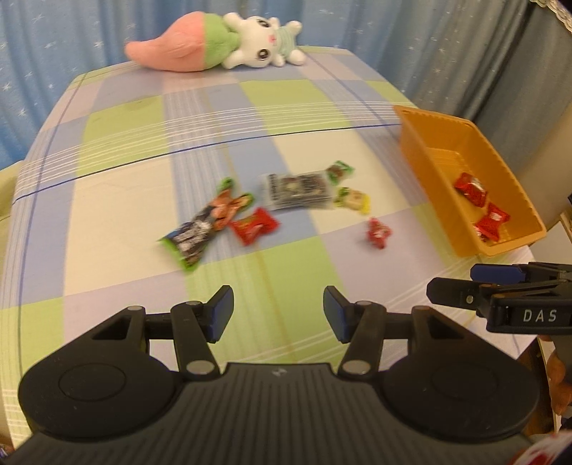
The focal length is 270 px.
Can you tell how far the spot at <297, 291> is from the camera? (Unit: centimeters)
~25.5 cm
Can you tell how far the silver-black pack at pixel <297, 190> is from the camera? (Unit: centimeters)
~29.8 cm
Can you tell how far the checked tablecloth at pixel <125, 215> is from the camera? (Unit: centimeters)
~27.7 cm
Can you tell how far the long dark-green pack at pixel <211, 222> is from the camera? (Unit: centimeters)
~26.1 cm
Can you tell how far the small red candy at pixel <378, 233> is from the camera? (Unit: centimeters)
~28.4 cm
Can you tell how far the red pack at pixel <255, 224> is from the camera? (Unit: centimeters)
~27.0 cm
